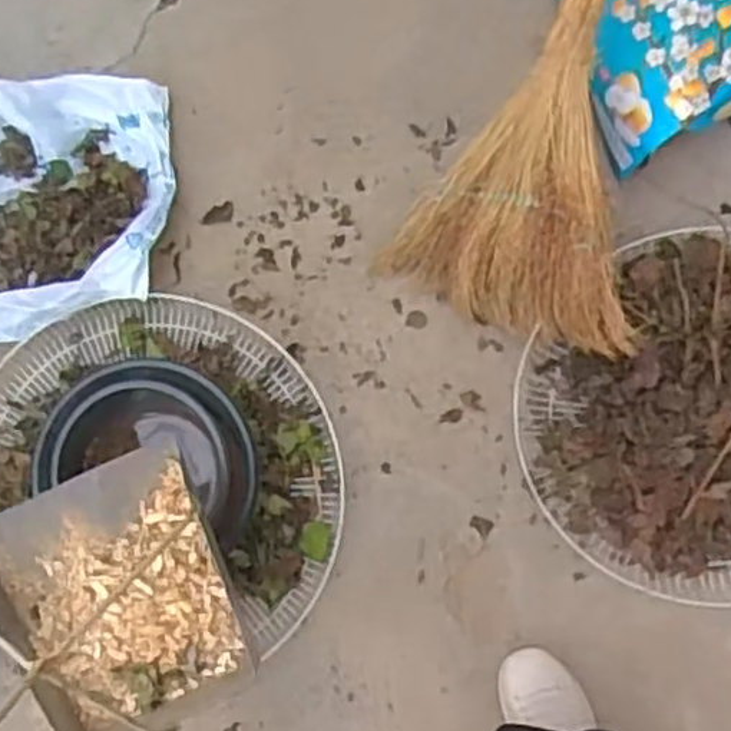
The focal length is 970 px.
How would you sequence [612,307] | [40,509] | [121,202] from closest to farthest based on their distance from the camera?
[40,509], [612,307], [121,202]

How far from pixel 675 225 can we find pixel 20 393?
0.816m

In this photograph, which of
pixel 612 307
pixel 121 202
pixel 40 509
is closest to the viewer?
pixel 40 509

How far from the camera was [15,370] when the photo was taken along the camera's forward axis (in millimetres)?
1171

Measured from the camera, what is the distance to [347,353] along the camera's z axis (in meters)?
1.208

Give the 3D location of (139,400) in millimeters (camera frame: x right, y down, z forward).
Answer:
(-273, 43, 1143)

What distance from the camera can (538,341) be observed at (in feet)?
3.820

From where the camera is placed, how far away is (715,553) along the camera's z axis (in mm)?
1118

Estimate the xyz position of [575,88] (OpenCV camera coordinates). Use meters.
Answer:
(0.213, -0.285, 1.086)

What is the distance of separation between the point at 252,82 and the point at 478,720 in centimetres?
84.3

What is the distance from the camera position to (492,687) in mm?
1138

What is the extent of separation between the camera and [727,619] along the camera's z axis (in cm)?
113.6

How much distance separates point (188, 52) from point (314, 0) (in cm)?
17.6

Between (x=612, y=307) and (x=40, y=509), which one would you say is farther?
(x=612, y=307)

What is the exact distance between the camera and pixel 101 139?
1248 millimetres

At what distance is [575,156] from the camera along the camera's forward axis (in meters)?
1.103

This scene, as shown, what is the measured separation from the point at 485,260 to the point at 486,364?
125 millimetres

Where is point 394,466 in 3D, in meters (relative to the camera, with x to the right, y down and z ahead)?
(0.032, 0.124, 1.173)

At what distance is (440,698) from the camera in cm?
113.6

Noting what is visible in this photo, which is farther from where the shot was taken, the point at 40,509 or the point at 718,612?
the point at 718,612

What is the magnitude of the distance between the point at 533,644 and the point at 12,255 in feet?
2.648

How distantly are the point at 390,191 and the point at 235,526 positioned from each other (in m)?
0.462
